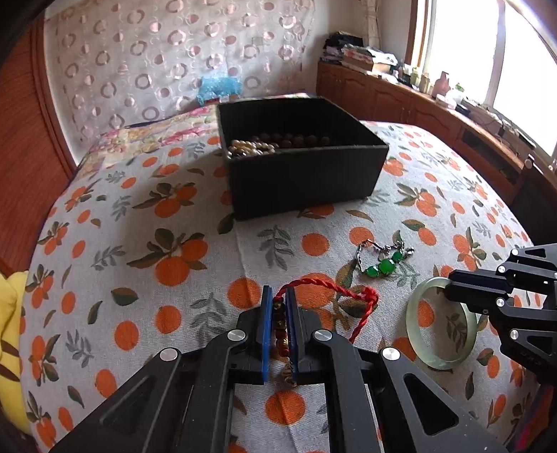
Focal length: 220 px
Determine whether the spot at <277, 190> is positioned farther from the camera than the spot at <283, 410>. Yes.
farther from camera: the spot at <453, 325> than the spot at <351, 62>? No.
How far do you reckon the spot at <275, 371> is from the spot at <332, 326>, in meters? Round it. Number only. 0.04
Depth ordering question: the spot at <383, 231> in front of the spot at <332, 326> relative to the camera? No.
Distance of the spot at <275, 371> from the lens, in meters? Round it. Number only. 0.10
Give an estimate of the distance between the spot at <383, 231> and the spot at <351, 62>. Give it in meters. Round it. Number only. 1.91
